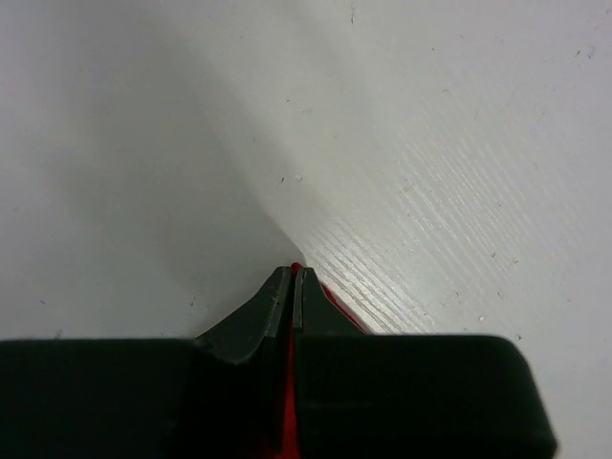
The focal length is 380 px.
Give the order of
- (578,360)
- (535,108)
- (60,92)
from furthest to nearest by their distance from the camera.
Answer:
(578,360)
(535,108)
(60,92)

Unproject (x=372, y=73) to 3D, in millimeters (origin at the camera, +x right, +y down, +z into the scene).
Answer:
(26, -61, 142)

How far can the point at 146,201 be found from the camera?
139 mm

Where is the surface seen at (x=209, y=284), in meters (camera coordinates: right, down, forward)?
(-0.037, 0.019, 0.147)

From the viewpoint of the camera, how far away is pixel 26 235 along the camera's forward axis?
0.135m

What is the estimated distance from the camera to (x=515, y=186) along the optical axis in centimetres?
15.8

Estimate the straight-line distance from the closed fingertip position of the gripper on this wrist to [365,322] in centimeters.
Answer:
3.9

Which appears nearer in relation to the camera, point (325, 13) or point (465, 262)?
point (325, 13)

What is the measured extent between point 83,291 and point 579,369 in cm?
22.2

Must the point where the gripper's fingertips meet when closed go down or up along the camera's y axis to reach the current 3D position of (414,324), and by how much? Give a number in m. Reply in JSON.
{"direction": "down", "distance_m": 0.022}

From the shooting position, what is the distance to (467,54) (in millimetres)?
146

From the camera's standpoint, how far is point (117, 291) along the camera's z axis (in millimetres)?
143

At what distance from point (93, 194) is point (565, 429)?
237 millimetres

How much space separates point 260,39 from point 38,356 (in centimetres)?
12.9

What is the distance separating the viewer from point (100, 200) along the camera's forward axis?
13.6 cm

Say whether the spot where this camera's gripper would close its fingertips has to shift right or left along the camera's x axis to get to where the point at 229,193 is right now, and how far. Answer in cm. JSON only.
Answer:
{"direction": "left", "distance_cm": 2.3}

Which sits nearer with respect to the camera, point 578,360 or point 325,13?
point 325,13

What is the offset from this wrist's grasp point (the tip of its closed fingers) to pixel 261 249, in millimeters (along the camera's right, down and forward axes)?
(-11, -11, -2)

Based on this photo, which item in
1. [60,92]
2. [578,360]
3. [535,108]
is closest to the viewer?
[60,92]

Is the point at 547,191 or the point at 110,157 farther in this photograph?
the point at 547,191

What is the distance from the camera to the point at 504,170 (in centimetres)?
15.6

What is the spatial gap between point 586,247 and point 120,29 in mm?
208

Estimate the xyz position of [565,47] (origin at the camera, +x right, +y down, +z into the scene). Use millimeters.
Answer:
(106, -76, 150)

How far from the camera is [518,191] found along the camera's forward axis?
0.158 meters

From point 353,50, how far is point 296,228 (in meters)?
0.070

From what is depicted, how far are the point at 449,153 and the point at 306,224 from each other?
0.213ft

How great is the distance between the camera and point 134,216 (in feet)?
0.456
